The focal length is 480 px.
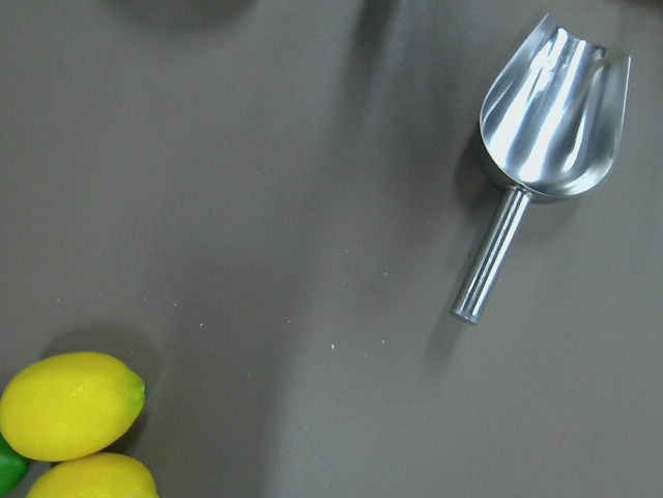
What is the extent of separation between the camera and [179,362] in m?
0.350

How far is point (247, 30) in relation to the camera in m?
0.365

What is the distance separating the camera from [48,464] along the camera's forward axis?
338 millimetres

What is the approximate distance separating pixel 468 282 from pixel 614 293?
0.434 feet

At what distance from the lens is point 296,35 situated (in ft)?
1.198

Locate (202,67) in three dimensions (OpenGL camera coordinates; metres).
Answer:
(-0.099, 0.136, -0.363)

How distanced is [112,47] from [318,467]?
34.9cm

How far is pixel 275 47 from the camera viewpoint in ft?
1.196

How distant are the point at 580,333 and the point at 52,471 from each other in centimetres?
37.3

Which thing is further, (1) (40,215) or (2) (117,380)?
(1) (40,215)

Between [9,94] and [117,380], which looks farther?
[9,94]

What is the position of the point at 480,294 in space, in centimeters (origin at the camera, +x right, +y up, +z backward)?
(9.2, -2.9, -30.1)

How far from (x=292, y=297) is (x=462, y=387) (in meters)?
0.141

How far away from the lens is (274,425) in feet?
1.142

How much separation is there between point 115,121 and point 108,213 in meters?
0.069

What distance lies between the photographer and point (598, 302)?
1.160 feet

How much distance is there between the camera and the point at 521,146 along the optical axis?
338 mm

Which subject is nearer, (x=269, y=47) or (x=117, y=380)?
(x=117, y=380)

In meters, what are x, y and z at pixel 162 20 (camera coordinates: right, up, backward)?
(-0.130, 0.173, -0.365)

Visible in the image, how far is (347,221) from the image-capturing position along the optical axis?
1.171ft

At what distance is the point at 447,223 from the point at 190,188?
0.635 ft
